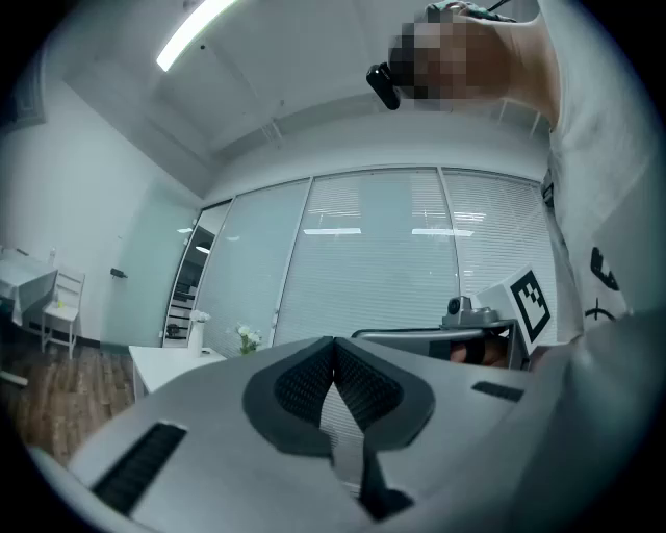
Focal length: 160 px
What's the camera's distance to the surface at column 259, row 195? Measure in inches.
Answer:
Roughly 61.6 inches.
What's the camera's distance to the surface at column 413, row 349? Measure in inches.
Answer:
Roughly 3.4 inches.
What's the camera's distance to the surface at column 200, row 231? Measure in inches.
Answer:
Roughly 83.7 inches.
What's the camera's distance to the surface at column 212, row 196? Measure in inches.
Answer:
Roughly 79.0 inches.
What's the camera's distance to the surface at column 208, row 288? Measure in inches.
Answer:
Roughly 51.1 inches.
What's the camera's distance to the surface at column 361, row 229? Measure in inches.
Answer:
Roughly 41.4 inches.
